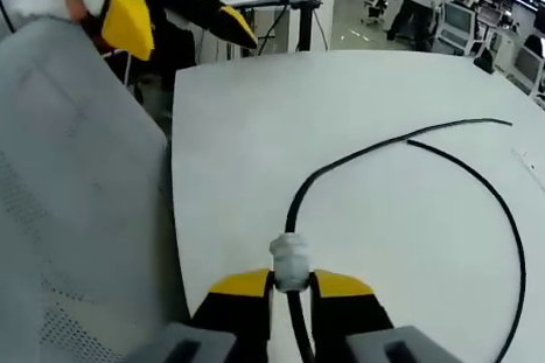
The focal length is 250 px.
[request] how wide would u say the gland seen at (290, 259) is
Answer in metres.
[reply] 0.019 metres
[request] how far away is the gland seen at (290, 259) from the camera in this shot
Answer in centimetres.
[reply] 12.0 centimetres
